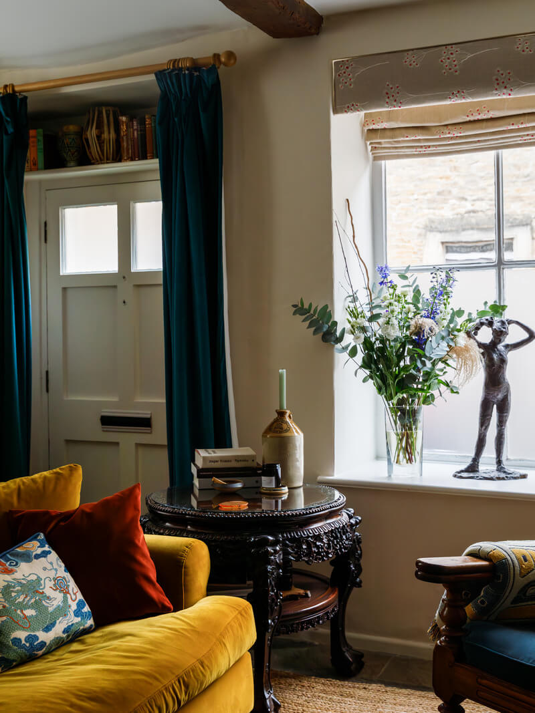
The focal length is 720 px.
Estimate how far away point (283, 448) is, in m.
2.46
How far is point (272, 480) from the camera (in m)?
2.35
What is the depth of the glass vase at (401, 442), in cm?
272.1
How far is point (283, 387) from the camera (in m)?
2.49
